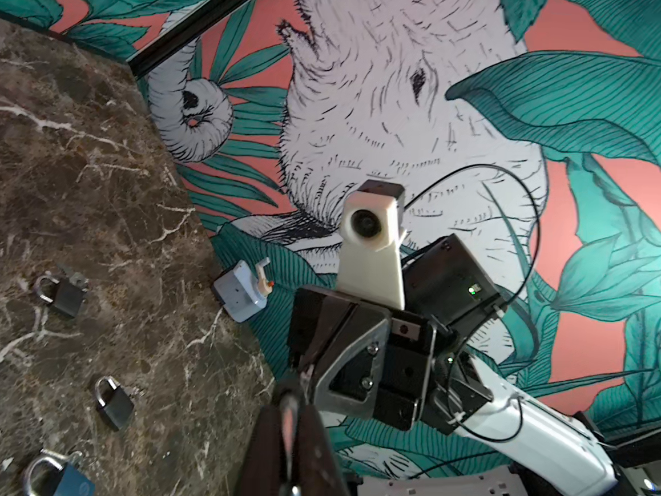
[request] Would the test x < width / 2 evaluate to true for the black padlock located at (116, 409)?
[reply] yes
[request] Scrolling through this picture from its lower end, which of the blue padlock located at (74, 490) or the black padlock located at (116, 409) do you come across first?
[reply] the blue padlock
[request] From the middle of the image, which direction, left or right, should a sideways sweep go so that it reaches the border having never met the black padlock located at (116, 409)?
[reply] right
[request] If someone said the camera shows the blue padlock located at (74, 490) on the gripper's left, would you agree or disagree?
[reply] agree
